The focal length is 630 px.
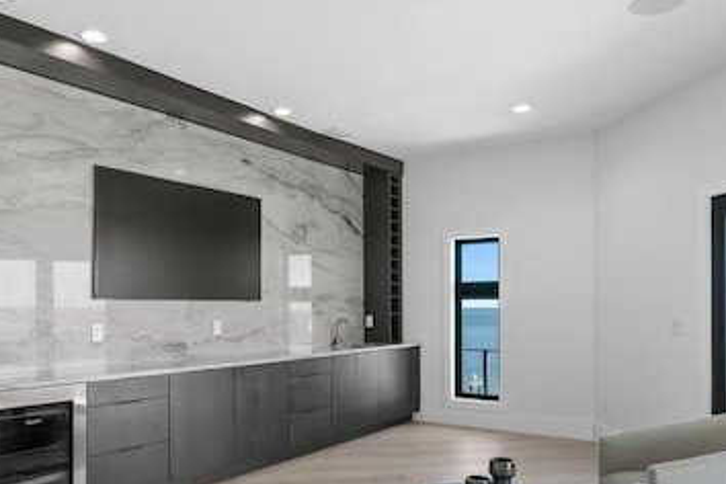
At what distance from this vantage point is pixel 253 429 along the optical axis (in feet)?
15.6

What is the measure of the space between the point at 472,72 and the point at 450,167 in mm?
2425

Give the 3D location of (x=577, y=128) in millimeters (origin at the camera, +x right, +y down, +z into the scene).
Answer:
(2009, -1042, 5971)

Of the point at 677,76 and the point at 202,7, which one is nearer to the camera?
the point at 202,7

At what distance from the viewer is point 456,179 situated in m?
6.93

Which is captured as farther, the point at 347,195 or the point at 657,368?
the point at 347,195

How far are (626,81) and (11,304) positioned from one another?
177 inches

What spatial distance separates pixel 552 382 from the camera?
20.1 feet

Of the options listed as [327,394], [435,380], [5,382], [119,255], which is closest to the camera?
[5,382]

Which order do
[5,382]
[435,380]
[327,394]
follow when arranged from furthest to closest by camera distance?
[435,380] > [327,394] > [5,382]

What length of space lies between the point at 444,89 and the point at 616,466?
9.89 ft

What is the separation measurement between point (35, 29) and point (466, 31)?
2531 millimetres

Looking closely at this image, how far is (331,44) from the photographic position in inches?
162

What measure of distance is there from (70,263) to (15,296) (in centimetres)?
43

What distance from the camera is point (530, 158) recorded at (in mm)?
6491

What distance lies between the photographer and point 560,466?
15.9 feet

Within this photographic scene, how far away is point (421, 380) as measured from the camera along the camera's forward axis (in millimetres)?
6846

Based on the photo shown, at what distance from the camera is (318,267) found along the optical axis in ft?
21.3

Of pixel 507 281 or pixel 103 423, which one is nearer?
pixel 103 423

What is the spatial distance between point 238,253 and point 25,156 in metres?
1.88

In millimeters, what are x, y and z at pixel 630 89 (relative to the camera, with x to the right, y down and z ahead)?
(2050, -1148, 4901)

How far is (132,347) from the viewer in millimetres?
4673

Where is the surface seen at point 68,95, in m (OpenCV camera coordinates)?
(-2.00, -0.98, 4.46)
